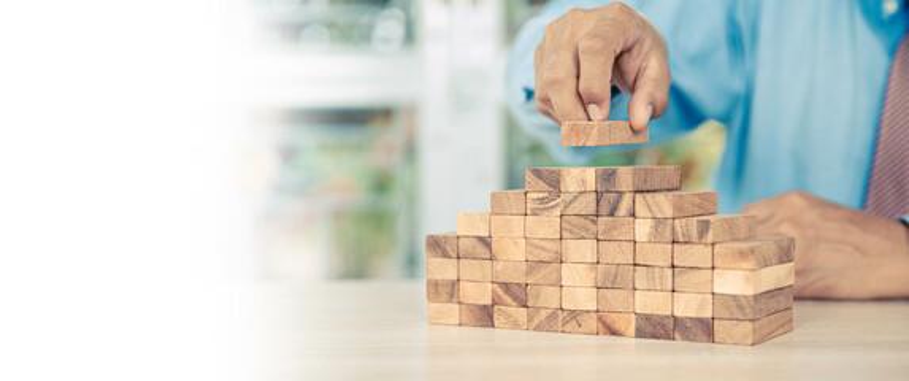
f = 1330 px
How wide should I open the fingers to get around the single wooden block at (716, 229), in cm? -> 2.3 centimeters.
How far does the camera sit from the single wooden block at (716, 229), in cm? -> 77.0 centimeters.
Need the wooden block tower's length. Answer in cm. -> 22.1 centimeters.
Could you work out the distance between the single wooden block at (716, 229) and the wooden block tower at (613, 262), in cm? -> 6.7 centimeters.
